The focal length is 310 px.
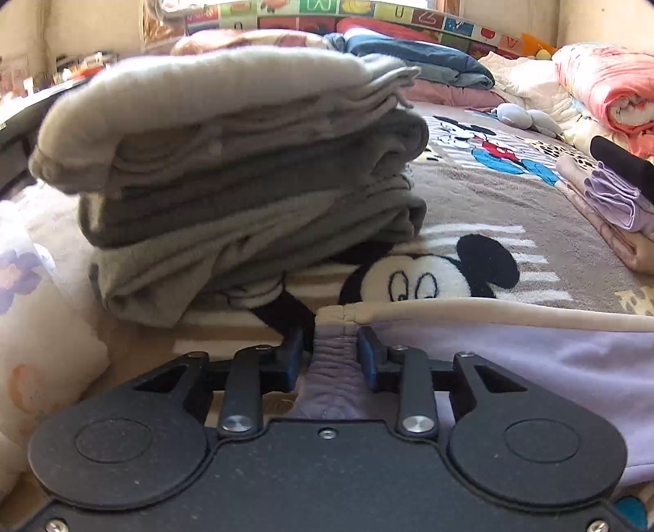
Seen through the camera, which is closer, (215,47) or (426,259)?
(426,259)

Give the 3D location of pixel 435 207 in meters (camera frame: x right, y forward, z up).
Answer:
(0.107, 0.288, 0.056)

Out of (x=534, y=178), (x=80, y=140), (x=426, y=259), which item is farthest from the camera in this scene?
(x=534, y=178)

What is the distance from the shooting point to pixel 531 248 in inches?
9.50

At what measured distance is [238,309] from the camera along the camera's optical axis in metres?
0.185

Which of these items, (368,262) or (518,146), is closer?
(368,262)

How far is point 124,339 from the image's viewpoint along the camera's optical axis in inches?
6.21

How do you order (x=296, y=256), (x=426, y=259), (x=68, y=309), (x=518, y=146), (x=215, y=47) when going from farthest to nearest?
(x=215, y=47) → (x=518, y=146) → (x=426, y=259) → (x=296, y=256) → (x=68, y=309)

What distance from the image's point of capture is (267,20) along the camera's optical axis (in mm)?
994

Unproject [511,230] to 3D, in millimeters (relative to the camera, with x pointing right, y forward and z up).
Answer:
(182, 264, 33)

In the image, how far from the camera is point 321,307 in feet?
0.616

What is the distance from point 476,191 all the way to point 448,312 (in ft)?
0.761

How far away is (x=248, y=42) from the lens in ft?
2.662

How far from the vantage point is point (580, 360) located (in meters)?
0.119

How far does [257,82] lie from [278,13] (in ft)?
4.322

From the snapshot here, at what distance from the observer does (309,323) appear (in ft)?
0.583

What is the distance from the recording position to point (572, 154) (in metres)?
0.602

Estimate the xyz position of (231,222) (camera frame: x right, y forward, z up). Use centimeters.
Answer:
(-5.5, 16.6, 2.3)

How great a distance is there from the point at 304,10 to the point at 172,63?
1336mm

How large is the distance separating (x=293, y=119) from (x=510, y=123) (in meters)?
0.880

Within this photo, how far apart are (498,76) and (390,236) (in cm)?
122.3

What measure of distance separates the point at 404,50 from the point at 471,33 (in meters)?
0.684

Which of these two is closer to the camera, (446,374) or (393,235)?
(446,374)
